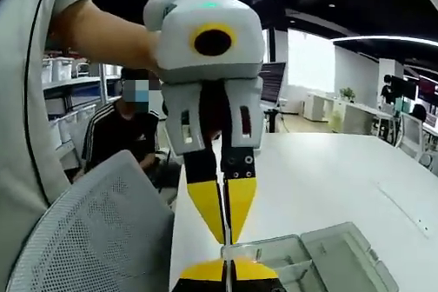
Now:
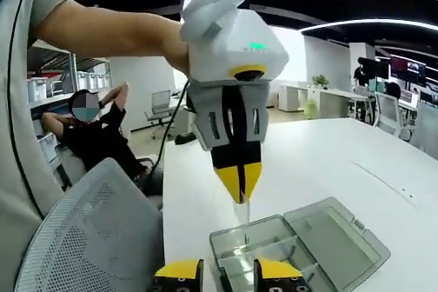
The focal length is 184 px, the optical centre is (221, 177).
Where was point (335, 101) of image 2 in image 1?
[359, 116]
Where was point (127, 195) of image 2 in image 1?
[140, 190]
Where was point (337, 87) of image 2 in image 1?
[364, 102]
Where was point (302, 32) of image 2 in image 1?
[334, 42]
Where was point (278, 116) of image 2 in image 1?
[303, 124]
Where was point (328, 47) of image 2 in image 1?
[358, 60]
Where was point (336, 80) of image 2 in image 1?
[364, 95]
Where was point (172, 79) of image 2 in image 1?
hidden
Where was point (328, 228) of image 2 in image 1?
[342, 255]
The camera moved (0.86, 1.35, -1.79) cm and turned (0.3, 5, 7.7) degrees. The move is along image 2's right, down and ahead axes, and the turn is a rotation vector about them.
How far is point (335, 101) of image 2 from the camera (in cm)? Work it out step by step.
Same point in image 1: (359, 116)
Lens distortion: too large to triangulate
Depth ~ 322.9 cm
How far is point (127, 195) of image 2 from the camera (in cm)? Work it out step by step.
Same point in image 1: (140, 190)
Lens distortion: too large to triangulate
Depth ~ 30.7 cm
